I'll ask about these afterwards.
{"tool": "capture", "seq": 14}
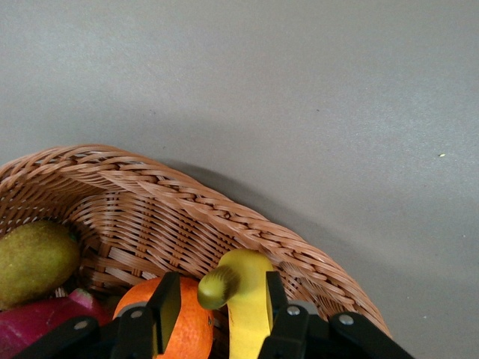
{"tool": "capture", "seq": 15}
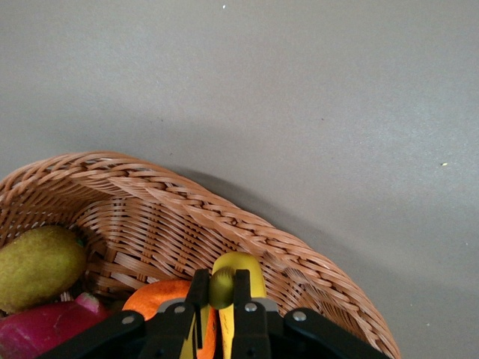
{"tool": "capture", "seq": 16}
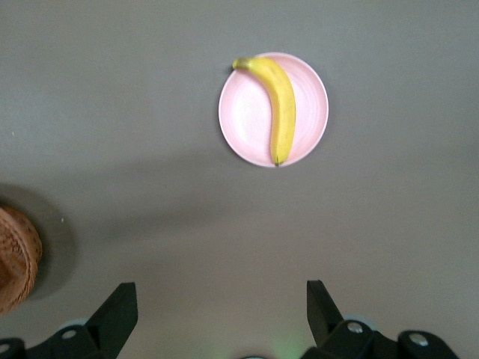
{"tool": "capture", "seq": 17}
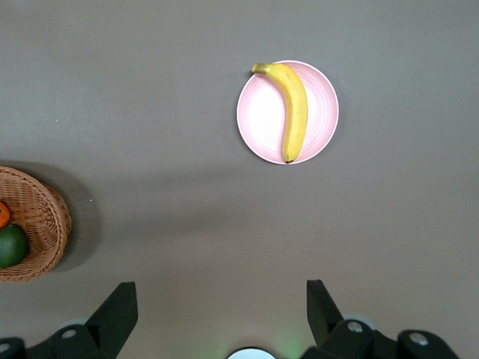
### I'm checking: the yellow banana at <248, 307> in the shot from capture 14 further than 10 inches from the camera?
Nope.

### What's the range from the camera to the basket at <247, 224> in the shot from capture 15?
7.3 inches.

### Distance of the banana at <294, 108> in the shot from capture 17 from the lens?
21.3 inches.

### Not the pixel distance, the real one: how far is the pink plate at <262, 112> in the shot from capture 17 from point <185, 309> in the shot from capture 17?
19.1 inches.

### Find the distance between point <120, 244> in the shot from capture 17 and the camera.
25.6 inches.

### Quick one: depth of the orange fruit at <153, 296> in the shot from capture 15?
8.4 inches.

